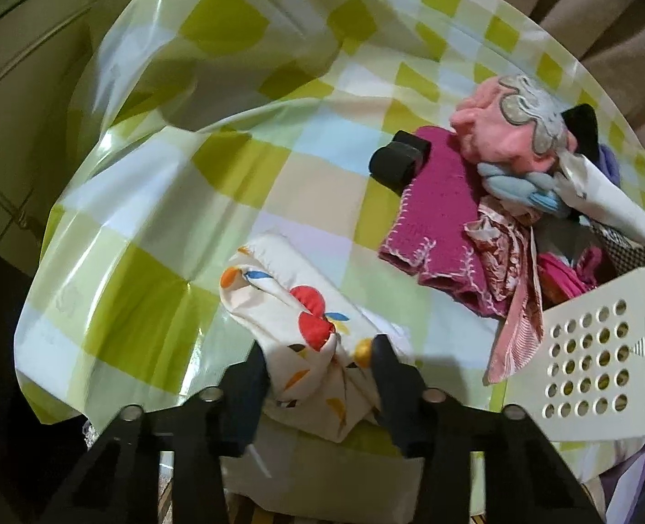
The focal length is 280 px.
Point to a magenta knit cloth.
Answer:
[435,207]

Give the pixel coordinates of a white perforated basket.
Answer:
[600, 358]

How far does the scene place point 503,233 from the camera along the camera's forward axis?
0.504 feet

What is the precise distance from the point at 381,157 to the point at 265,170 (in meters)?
0.078

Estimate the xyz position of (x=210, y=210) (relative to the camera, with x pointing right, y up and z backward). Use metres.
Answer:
(-0.062, 0.029, -0.146)

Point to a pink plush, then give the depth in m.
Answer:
(504, 134), 0.143 m

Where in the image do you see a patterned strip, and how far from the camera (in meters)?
(515, 280), 0.147 meters

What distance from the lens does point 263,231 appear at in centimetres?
15.3

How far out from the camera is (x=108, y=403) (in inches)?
3.39

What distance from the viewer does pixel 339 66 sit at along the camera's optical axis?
23.6 centimetres

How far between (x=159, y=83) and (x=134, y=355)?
0.495 feet

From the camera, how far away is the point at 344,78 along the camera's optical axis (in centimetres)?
23.5

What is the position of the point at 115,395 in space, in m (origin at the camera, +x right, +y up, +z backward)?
(-0.092, -0.059, -0.090)

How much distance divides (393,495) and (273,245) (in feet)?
0.476

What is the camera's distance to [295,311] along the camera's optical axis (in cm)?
11.3

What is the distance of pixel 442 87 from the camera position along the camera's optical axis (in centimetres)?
28.6

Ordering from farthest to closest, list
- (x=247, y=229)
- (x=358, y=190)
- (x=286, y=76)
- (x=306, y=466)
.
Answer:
1. (x=286, y=76)
2. (x=358, y=190)
3. (x=247, y=229)
4. (x=306, y=466)

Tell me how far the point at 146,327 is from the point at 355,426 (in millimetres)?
108

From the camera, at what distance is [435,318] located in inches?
6.01

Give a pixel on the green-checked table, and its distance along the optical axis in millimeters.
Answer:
[152, 207], 118 millimeters

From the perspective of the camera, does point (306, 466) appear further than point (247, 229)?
No

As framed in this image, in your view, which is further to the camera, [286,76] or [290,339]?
[286,76]
